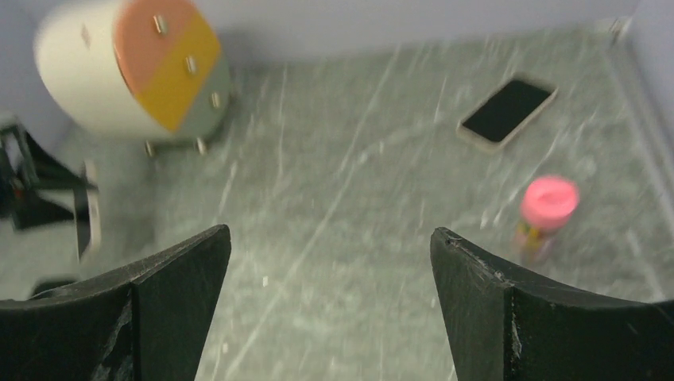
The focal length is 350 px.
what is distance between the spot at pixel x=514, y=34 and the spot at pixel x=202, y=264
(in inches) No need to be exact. 27 inches
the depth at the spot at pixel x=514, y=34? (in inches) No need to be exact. 24 inches
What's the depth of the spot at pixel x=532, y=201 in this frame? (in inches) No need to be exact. 12 inches
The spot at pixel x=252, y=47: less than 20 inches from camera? no
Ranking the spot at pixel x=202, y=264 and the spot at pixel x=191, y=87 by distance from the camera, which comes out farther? the spot at pixel x=191, y=87
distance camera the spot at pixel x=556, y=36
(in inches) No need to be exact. 23 inches
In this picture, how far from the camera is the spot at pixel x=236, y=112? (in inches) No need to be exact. 27 inches
